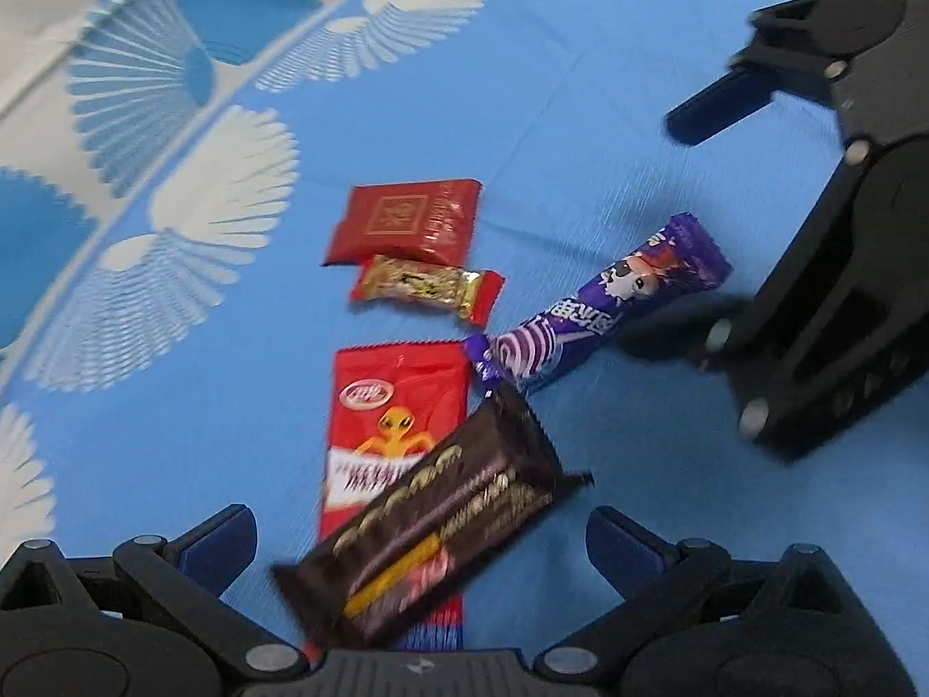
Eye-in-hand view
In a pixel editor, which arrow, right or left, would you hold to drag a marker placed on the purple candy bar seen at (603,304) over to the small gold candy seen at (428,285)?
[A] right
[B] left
B
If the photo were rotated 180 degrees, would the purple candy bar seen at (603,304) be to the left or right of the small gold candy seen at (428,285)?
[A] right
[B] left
B
